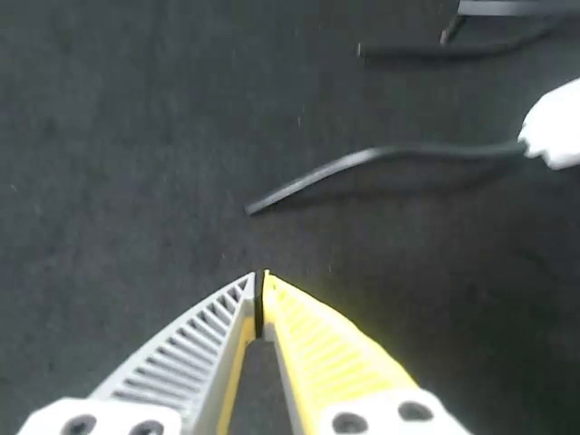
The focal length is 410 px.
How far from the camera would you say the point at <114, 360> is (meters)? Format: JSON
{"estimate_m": 0.164}
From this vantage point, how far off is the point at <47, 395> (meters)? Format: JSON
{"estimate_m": 0.163}
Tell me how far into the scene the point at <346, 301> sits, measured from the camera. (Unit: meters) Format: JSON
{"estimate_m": 0.163}
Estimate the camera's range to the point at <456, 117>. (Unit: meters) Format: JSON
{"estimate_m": 0.183}
